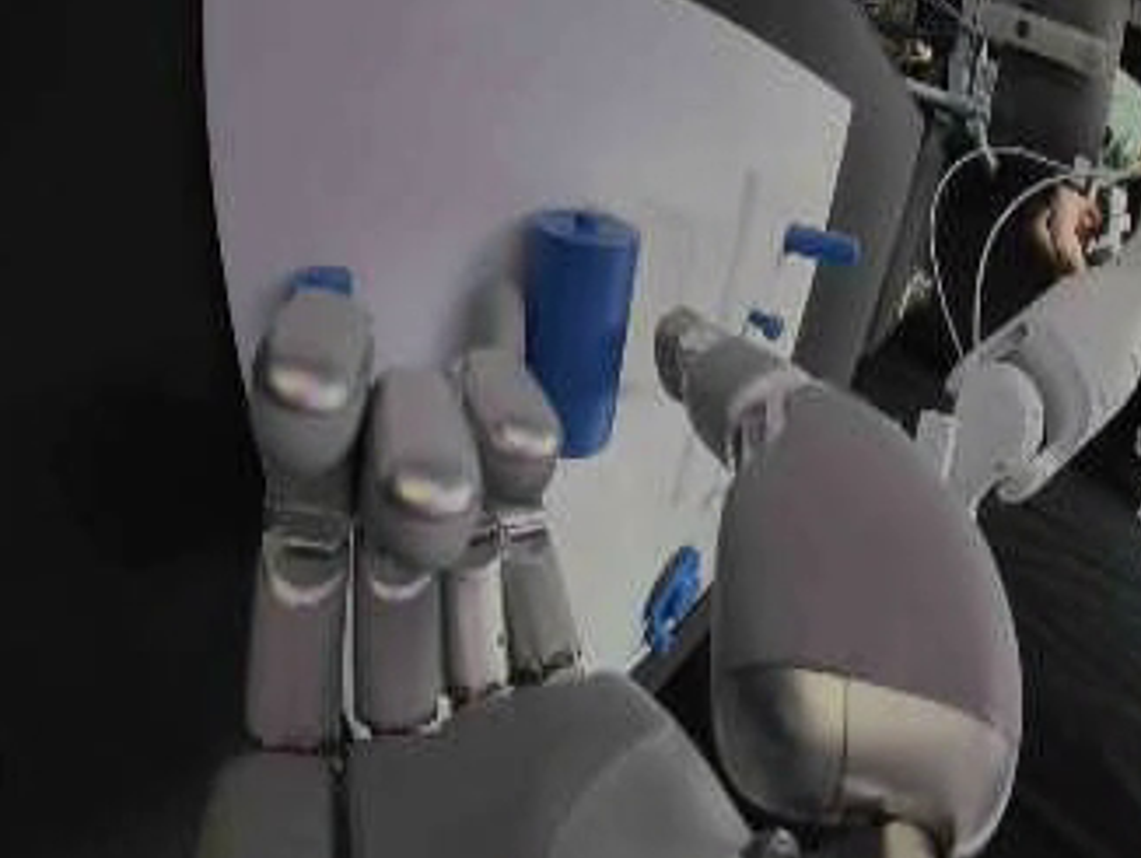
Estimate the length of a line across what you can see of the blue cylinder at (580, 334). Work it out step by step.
Physical size ~ 3.0 cm
Edges: (526, 334), (628, 334)
Size in the image = 628 - 526 = 102 px
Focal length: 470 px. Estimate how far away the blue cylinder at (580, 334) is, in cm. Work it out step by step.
Distance from the camera = focal length * physical size / size in the image = 470 * 3.0 / 102 = 13.8 cm
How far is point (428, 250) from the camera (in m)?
0.12
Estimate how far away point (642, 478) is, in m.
0.26
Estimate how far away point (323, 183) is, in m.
0.10
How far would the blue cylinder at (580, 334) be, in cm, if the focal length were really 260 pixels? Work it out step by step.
Distance from the camera = focal length * physical size / size in the image = 260 * 3.0 / 102 = 7.6 cm
